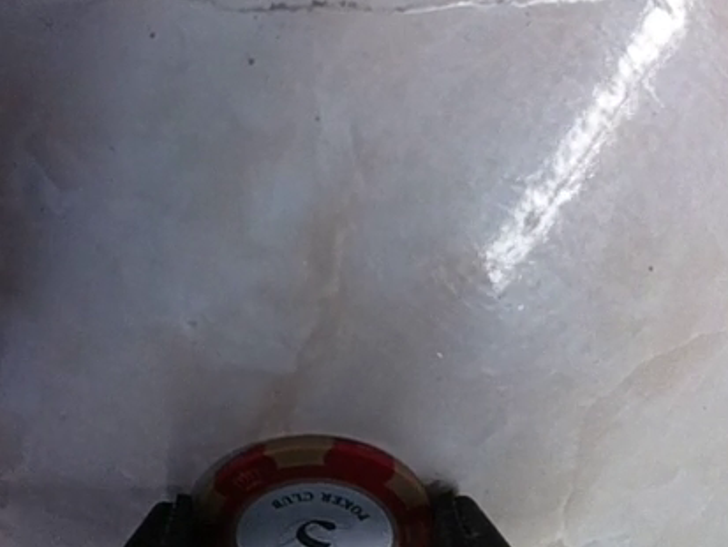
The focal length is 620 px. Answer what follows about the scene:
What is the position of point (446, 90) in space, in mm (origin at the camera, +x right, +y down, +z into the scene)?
(11, -23, 78)

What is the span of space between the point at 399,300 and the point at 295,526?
42 mm

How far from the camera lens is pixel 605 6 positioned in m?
0.075

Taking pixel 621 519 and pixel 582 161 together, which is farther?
pixel 621 519

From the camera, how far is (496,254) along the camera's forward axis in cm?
8.5

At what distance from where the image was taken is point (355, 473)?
93 millimetres

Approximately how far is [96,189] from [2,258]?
0.019m

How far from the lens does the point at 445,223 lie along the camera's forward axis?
0.083 metres

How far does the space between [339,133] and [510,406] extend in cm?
4.9

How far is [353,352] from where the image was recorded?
0.089 m

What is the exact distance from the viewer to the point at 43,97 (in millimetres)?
74

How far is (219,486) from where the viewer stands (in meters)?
0.093

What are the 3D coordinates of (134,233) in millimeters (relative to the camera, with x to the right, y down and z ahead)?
(-31, -5, 81)

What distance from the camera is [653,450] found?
99mm

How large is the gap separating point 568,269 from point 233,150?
0.163 ft

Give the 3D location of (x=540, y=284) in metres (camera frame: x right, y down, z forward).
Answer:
(0.025, 0.002, 0.087)

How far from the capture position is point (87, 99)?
0.244 feet

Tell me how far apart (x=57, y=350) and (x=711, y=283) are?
10.2 cm

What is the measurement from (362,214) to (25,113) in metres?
0.048

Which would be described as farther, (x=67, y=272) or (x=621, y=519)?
(x=621, y=519)
